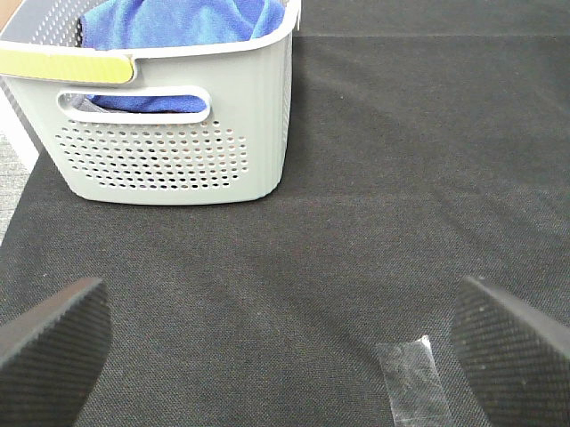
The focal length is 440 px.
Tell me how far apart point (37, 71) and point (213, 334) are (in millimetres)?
255

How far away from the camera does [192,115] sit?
380 mm

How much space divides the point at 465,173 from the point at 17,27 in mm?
482

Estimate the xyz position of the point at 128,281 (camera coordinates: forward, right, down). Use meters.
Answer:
(0.413, -0.144, 0.082)

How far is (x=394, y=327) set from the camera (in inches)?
14.98

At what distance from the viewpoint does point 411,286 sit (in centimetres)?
40.6

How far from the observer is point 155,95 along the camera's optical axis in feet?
1.19

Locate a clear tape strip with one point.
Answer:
[410, 374]

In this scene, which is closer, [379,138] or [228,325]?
[228,325]

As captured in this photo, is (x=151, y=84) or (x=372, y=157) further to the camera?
(x=372, y=157)

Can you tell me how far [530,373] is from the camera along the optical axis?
0.09 metres

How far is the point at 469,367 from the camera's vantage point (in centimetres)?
11.4

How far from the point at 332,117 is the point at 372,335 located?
289 mm

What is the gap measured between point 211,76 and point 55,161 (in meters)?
0.20

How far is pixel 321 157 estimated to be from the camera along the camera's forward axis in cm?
51.8

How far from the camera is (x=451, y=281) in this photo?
1.341ft

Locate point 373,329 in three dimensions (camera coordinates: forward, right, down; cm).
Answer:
(37.9, 7.8, 11.7)

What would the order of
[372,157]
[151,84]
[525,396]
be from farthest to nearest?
[372,157] > [151,84] > [525,396]

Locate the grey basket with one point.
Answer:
[178,160]
